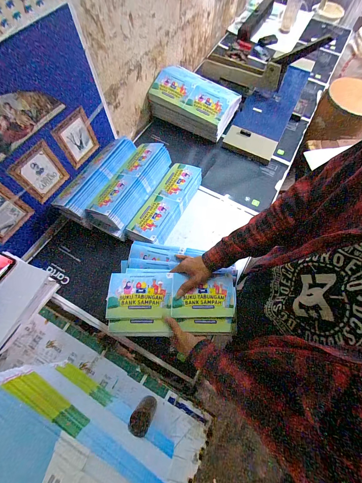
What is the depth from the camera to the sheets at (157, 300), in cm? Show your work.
Edges: (106, 304), (235, 304)
Actual size across the line of sight ≈ 32.3 cm
Apparent size = 235 - 106 = 129 px
Focal length ≈ 220 px
Distance = focal length · actual size / apparent size = 220 · 32.3 / 129 = 55.1 cm
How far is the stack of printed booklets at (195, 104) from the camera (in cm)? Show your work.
Edges: (151, 84), (231, 120)
Actual size across the line of sight ≈ 35.7 cm
Apparent size = √((231 - 151)² + (120 - 84)²) = 88 px
Distance = focal length · actual size / apparent size = 220 · 35.7 / 88 = 89.3 cm
